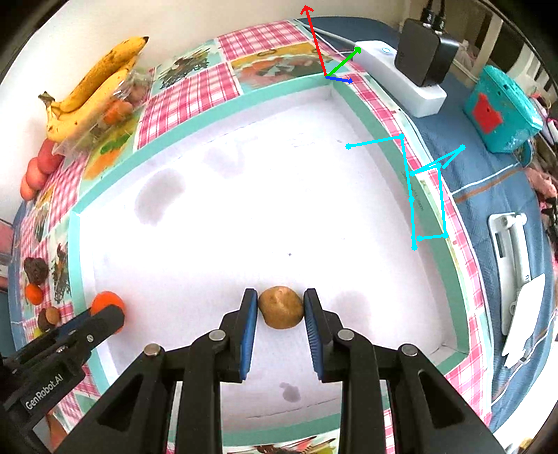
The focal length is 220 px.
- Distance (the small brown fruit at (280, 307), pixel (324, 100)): 16.8 cm
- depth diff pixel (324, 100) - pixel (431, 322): 4.1 cm
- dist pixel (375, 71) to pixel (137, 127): 28.0 cm
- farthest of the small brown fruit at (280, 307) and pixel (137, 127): Pixel (137, 127)
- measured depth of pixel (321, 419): 9.8 cm
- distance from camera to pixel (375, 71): 15.9 cm
